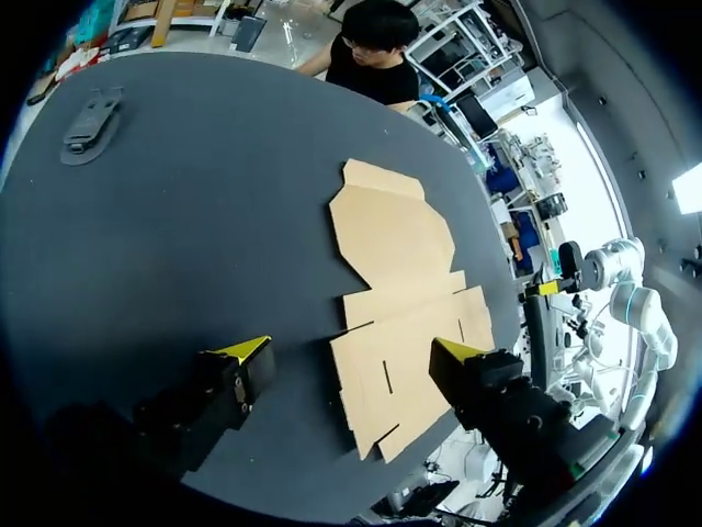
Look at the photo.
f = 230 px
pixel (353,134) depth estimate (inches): 13.5
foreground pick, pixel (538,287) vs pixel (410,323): pixel (410,323)
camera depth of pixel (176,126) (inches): 6.7
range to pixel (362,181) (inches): 12.3
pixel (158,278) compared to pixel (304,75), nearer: pixel (158,278)
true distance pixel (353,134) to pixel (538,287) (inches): 18.0
